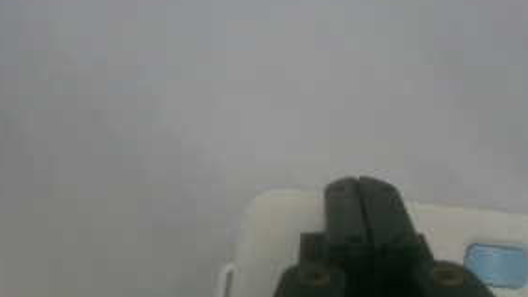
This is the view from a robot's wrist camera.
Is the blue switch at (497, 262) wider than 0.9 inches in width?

No

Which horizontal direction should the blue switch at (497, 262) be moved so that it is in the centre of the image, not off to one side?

left

